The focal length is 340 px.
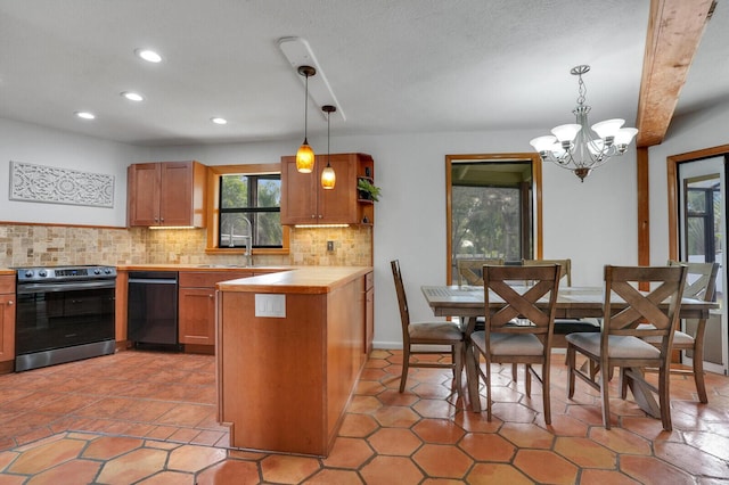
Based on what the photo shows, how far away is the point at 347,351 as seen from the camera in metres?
2.41

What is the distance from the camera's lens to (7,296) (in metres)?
3.03

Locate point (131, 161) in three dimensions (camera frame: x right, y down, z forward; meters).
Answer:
(-2.93, -1.02, 4.29)

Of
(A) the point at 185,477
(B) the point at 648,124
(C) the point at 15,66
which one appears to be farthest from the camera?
(B) the point at 648,124

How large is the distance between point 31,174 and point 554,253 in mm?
5597

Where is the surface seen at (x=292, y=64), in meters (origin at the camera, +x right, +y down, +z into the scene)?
(-0.51, -1.25, 2.40)

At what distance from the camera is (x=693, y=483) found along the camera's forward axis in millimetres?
1600

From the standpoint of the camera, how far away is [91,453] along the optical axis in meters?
1.84

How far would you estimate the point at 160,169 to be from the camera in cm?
408

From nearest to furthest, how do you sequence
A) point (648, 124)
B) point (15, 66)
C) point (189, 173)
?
point (15, 66), point (648, 124), point (189, 173)

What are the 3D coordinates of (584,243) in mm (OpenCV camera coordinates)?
(2371, 6, 3674)

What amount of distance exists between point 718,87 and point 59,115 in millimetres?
5890

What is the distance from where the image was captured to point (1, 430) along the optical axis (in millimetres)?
2066

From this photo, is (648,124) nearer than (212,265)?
Yes

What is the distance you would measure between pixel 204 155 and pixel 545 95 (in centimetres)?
382

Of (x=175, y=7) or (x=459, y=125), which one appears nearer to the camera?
(x=175, y=7)

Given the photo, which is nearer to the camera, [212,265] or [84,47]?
[84,47]

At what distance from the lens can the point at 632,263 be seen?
3600 millimetres

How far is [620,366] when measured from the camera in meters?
2.14

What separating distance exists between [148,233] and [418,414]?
4.00 meters

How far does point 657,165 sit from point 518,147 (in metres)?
1.35

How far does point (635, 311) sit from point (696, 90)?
2.13 metres

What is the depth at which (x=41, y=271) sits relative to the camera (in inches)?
125
